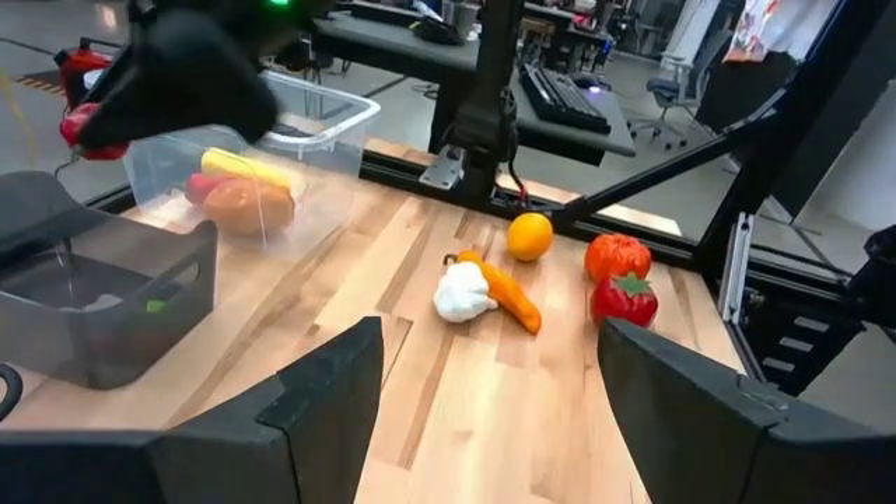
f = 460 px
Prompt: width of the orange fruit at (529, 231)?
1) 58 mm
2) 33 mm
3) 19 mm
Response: 1

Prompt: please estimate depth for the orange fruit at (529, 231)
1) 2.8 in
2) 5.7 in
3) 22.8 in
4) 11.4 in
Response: 3

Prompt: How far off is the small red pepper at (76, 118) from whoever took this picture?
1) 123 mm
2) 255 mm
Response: 2

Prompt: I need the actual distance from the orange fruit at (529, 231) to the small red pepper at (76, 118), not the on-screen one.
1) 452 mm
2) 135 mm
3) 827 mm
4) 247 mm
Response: 1

